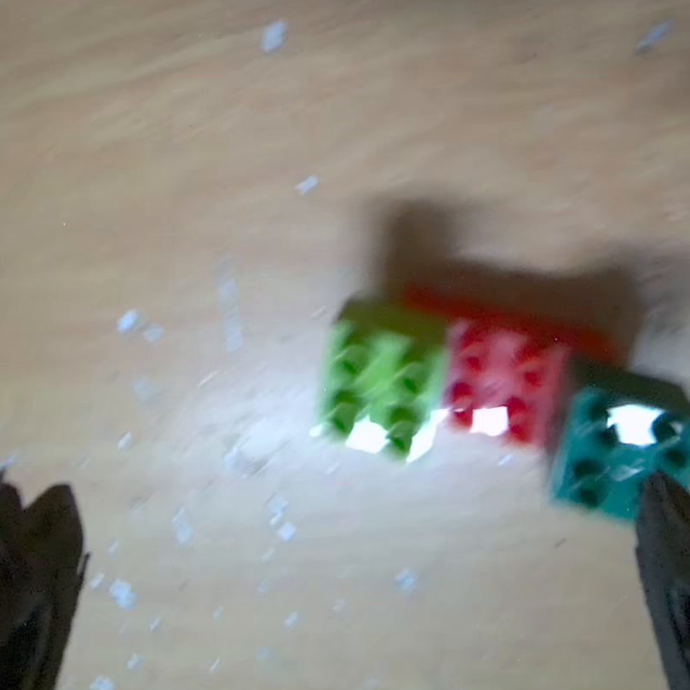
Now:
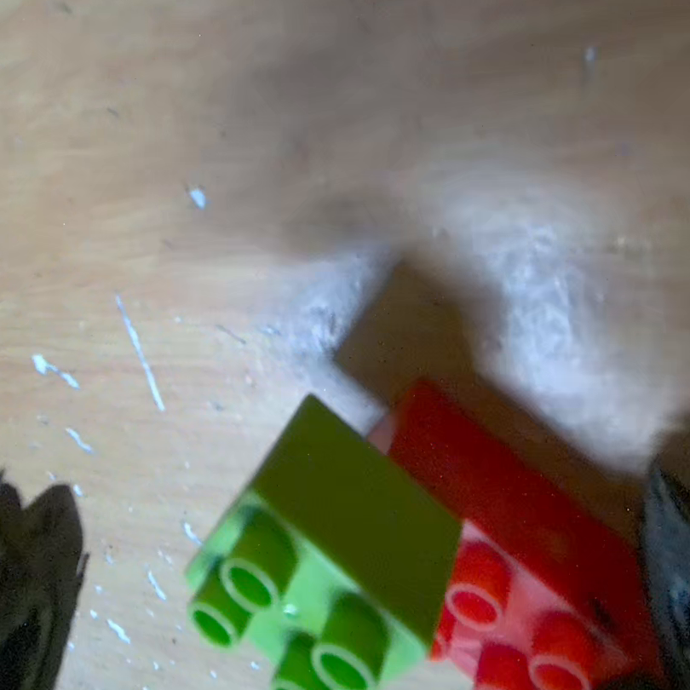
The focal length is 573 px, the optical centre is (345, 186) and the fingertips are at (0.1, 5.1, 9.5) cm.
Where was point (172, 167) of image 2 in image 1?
[295, 164]
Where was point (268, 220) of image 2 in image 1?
[359, 198]
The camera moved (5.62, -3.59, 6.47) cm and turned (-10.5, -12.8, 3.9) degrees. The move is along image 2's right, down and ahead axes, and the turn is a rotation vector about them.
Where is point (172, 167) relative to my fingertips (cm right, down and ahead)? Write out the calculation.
Same point in image 1: (295, 164)
Lens distortion: small
Without the rotation = (295, 164) rotated by (10.5, 12.8, -3.9) degrees = (419, 55)
Shift in x = 419 - 172 = 247 px
Pixels from centre = 419 - 345 = 74 px
Depth = (focal length × move right - pixels from centre × move ahead) / shift = (573 × 5.62 - 74 × 6.47) / 247 = (3220.26 - 478.78) / 247 = 2741.48 / 247 = 11.1 cm
Right of the camera = (x - centre x) × depth / focal length = (172 - 345) × 11.1 / 573 = -3.4 cm
Down from the camera = (y - centre y) × depth / focal length = (167 - 186) × 11.1 / 573 = -0.4 cm
Offset = (right, down, depth) - fingertips = (-3.4, -0.4, 11.1) - (0.1, 5.1, 9.5) = (-3.5, -5.5, 1.6) cm
Between the fingers? no
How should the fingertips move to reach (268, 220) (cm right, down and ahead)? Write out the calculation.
Same point in image 1: (359, 198)
Lens distortion: small
Without the rotation = (359, 198) rotated by (10.5, 12.8, -3.9) degrees = (488, 85)
Shift in x = 488 - 268 = 220 px
Pixels from centre = 488 - 345 = 143 px
Depth = (focal length × move right - pixels from centre × move ahead) / shift = (573 × 5.62 - 143 × 6.47) / 220 = (3220.26 - 925.21) / 220 = 2295.05 / 220 = 10.4 cm
Right of the camera = (x - centre x) × depth / focal length = (268 - 345) × 10.4 / 573 = -1.4 cm
Down from the camera = (y - centre y) × depth / focal length = (220 - 186) × 10.4 / 573 = 0.6 cm
Offset = (right, down, depth) - fingertips = (-1.4, 0.6, 10.4) - (0.1, 5.1, 9.5) = (-1.5, -4.5, 0.9) cm
Between the fingers? no
